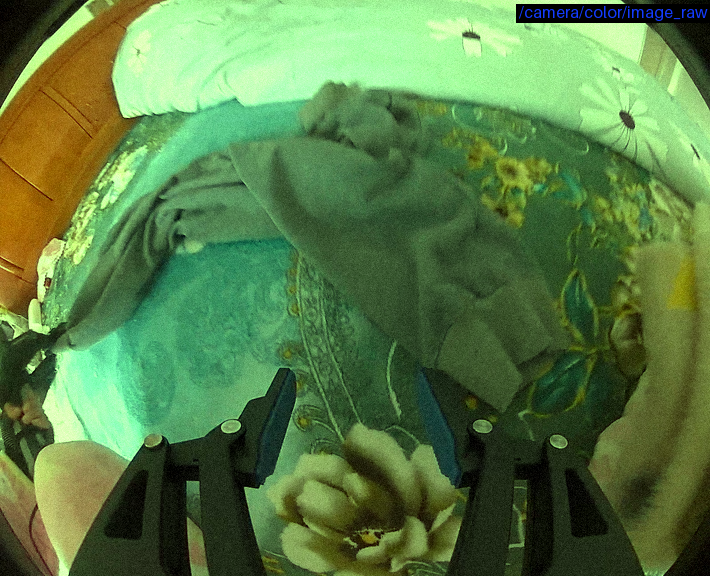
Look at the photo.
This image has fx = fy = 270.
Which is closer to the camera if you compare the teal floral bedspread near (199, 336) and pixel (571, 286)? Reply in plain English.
Pixel (571, 286) is closest.

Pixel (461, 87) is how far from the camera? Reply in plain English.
263 mm, roughly.

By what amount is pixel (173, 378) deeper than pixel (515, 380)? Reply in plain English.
My estimate is 83 mm.

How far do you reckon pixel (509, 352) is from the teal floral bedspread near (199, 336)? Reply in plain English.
~269 mm

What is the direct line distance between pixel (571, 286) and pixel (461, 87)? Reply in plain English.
Looks like 286 mm.

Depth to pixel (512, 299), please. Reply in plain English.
The depth is 169 mm.

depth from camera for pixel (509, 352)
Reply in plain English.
Roughly 161 mm from the viewpoint.

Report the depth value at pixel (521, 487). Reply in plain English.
It's about 141 mm away.

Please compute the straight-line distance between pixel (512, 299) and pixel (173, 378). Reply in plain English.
Approximately 315 mm.

